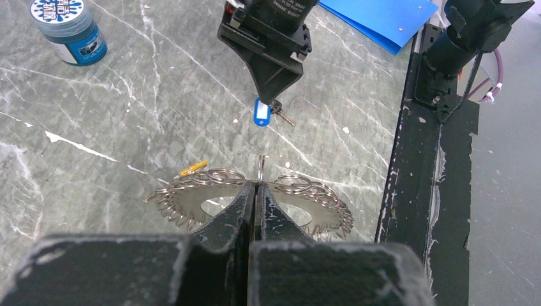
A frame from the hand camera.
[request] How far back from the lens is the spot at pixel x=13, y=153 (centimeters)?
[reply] I'd say 32.6 cm.
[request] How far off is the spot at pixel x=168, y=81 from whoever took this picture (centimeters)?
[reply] Approximately 39.8 cm.
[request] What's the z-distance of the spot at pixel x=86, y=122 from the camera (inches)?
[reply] Roughly 14.0 in.
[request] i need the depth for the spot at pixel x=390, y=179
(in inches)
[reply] Roughly 14.8 in.
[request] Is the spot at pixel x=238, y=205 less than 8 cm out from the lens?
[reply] no
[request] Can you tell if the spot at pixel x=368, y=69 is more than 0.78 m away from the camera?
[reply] no
